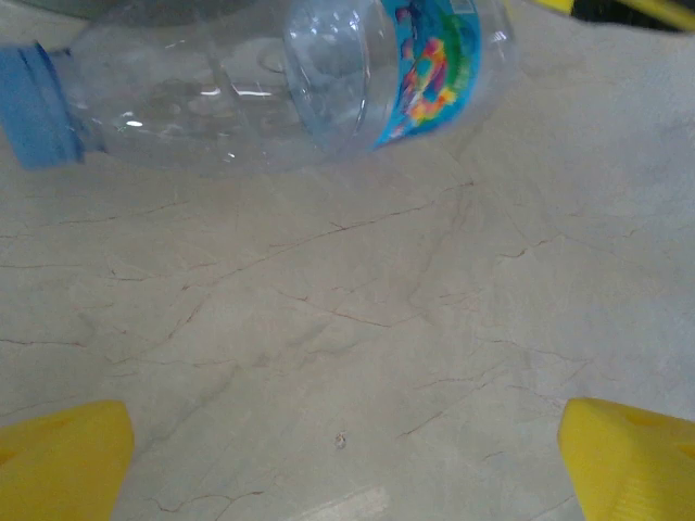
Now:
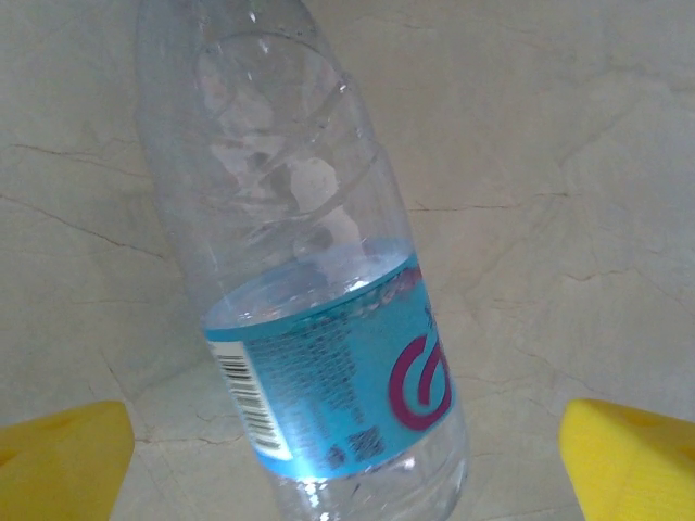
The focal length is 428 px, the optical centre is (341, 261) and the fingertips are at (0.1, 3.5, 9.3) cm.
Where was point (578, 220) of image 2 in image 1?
[492, 203]
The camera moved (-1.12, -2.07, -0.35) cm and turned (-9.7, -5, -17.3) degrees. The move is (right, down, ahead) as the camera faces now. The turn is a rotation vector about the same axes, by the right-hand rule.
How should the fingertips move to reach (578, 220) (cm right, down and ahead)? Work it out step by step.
Same point in image 1: (492, 203)
Lens distortion: small
Without the rotation = (492, 203) rotated by (9.7, 5, 17.3) degrees = (563, 182)
Shift in y = 182 - 220 = -38 px
Pixels from centre = 182 - 261 = -79 px
Depth = (focal length * move down - pixels from centre * move ahead) / shift = (428 * (-2.07) - (-79) * (-0.35)) / (-38) = (-885.96 - 27.65) / (-38) = -913.61 / (-38) = 24.0 cm
Right of the camera ≈ 13.4 cm
Down from the camera ≈ -2.3 cm
From the fingertips = (right, down, depth) - fingertips = (13.4, -2.3, 24.0) - (0.1, 3.5, 9.3) = (13.3, -5.8, 14.7) cm
Would closing now pinch that exact spot? no
